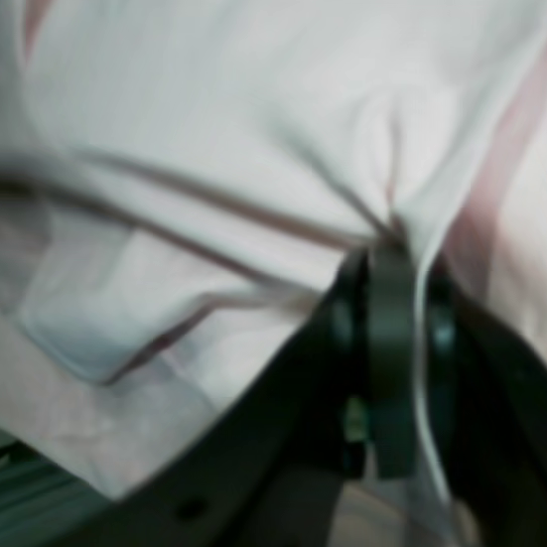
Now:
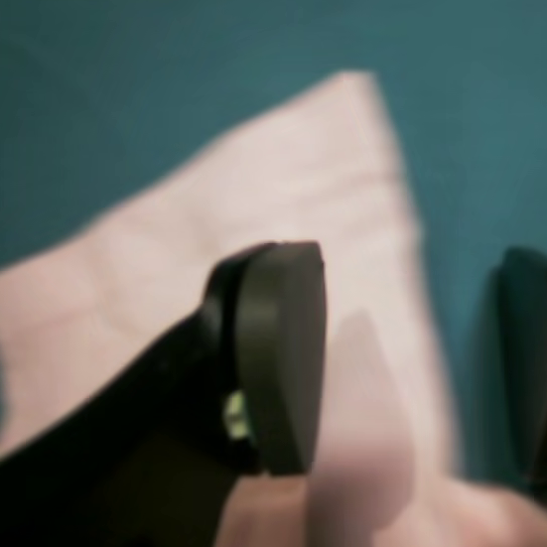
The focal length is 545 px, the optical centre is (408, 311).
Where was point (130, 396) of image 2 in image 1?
on the gripper
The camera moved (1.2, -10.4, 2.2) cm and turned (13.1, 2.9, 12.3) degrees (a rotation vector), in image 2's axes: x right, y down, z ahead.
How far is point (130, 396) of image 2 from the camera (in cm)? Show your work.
In image 1: it moves with the camera, so can't triangulate
Estimated depth ≈ 7.3 cm
